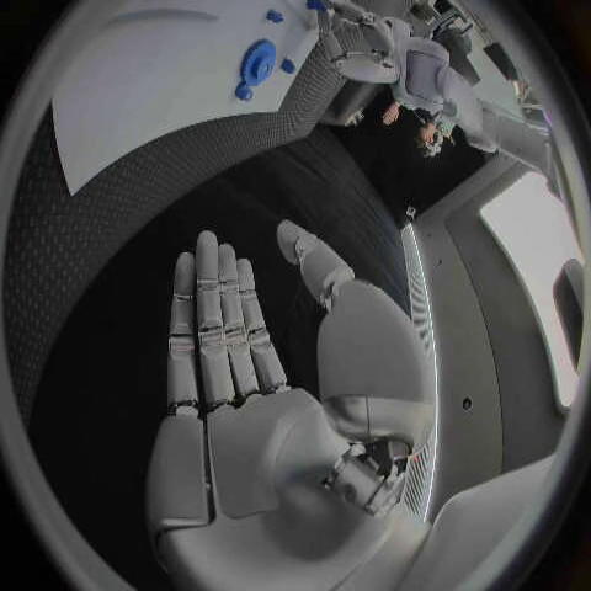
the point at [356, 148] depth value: 2.2 metres
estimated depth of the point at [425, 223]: 2.2 metres
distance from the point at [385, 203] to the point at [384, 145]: 0.8 metres
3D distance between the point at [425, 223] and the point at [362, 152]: 1.4 metres
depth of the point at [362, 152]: 2.2 metres
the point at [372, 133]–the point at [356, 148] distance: 0.3 metres
